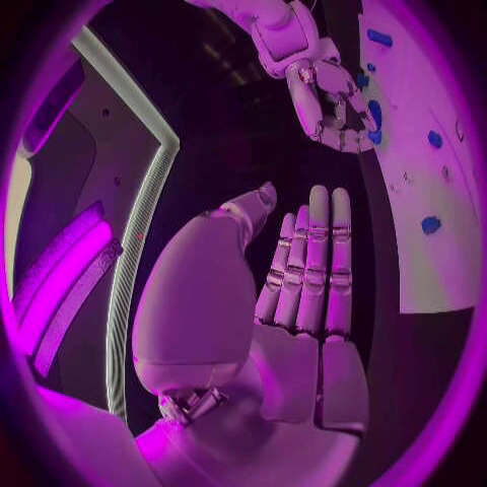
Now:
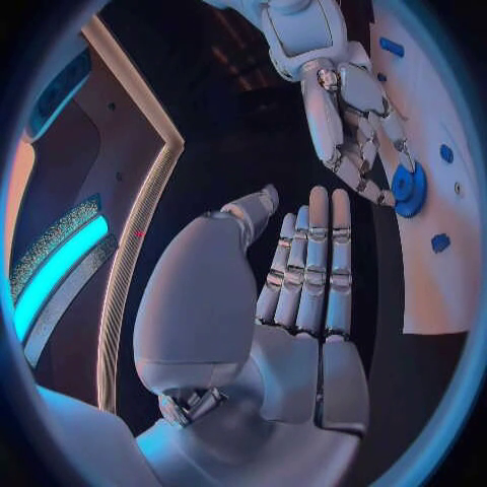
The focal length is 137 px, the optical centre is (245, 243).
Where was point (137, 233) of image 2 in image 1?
[138, 236]
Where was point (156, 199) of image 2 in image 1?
[155, 200]
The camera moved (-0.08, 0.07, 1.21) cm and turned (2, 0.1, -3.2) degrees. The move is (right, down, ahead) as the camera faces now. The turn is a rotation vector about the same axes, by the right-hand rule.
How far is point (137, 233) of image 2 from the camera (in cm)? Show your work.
Match in image 1: (138, 236)
Lens distortion: too large to triangulate
Depth by eye ≈ 100.6 cm
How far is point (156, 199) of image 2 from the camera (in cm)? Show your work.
Match in image 1: (155, 200)
Lens distortion: too large to triangulate
Depth by eye ≈ 117.9 cm
